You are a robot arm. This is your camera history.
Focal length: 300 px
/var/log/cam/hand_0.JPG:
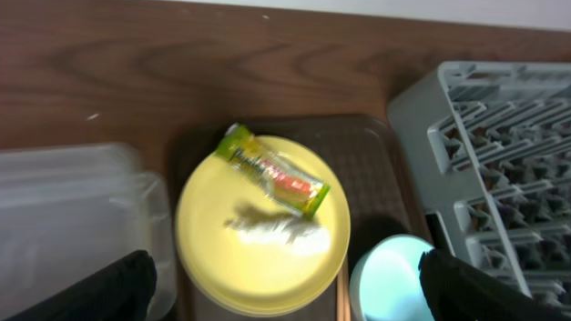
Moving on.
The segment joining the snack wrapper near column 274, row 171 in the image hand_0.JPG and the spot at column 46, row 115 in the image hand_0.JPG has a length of 24 centimetres.
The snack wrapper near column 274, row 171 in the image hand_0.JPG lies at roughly 33 centimetres from the camera.
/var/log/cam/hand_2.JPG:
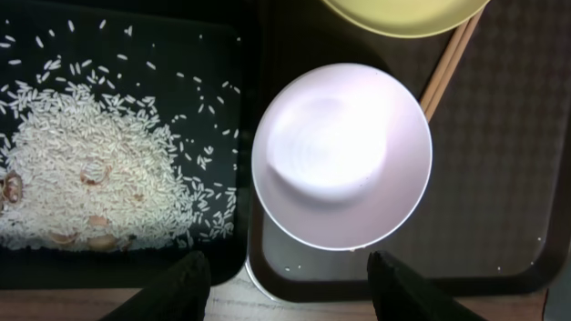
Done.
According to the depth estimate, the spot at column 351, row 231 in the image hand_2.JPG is 22 centimetres from the camera.
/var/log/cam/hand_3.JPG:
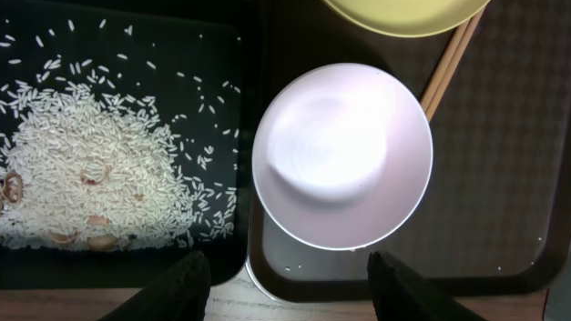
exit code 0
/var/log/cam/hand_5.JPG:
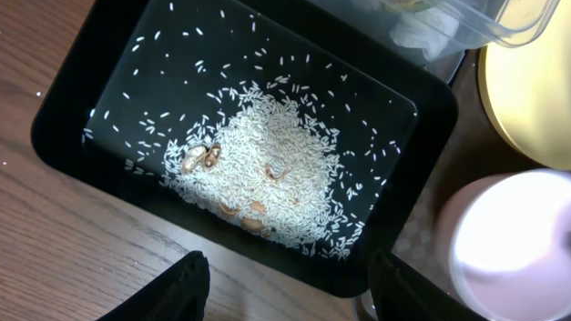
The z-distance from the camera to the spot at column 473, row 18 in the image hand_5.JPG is 16 centimetres.
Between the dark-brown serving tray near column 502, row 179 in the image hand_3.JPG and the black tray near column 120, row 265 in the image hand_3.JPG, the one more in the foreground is the black tray.
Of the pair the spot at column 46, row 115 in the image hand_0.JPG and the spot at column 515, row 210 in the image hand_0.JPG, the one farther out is the spot at column 515, row 210 in the image hand_0.JPG.
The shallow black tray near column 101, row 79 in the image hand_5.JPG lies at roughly 23 centimetres from the camera.
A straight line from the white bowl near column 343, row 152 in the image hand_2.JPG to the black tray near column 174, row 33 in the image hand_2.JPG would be 15 centimetres long.
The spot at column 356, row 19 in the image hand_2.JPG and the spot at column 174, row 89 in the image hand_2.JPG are 14 centimetres apart.
